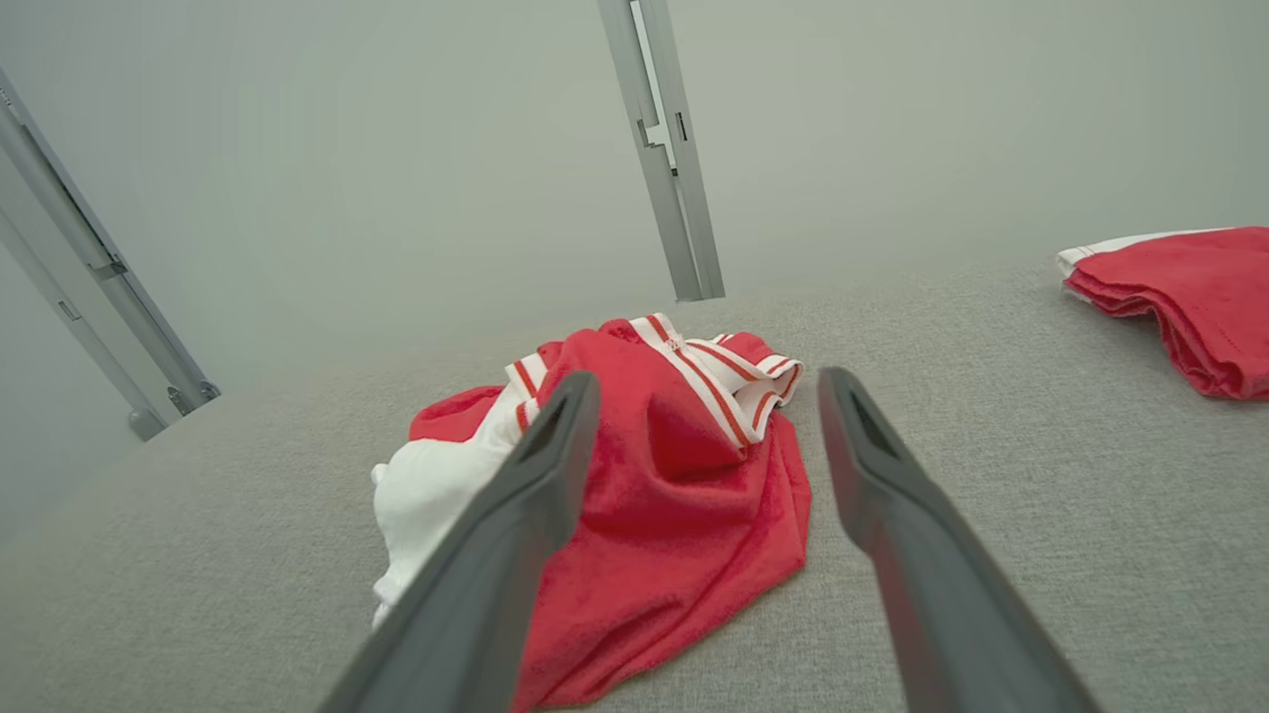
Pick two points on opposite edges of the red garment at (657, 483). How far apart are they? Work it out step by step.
Physical size ~ 14.1 cm
Endpoints: (653, 316), (662, 661)
Apparent size = sqrt((662 - 653)**2 + (661 - 316)**2) = 345 px
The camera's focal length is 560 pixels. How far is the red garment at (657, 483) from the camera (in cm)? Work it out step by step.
Depth = focal length * physical size / apparent size = 560 * 14.1 / 345 = 22.9 cm
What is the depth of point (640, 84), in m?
0.708
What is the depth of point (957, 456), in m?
0.266
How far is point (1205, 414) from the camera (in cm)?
25.6
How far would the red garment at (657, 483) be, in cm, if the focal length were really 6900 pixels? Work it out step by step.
Depth = focal length * physical size / apparent size = 6900 * 14.1 / 345 = 282.0 cm
